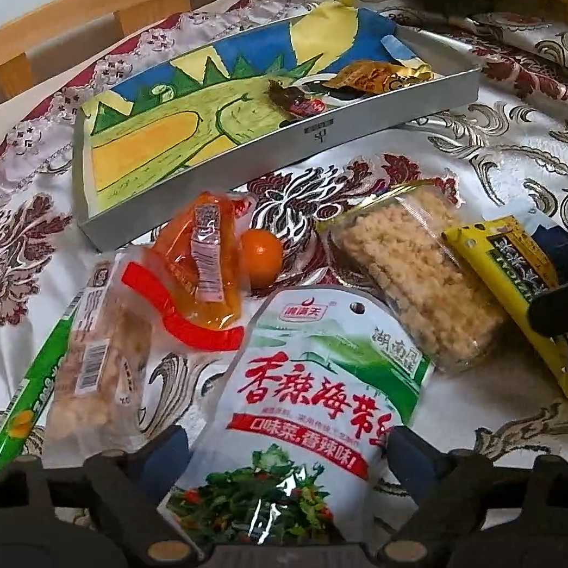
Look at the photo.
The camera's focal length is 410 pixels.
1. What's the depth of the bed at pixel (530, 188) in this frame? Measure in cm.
Approx. 24.8 centimeters
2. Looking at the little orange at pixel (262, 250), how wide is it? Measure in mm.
Approx. 23 millimeters
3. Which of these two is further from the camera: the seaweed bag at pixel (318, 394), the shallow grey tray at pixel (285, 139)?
The shallow grey tray
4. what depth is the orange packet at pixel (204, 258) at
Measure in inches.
Approx. 8.0 inches
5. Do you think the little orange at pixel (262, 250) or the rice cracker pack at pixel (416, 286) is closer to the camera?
The rice cracker pack
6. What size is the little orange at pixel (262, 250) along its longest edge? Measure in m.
Approx. 0.035 meters
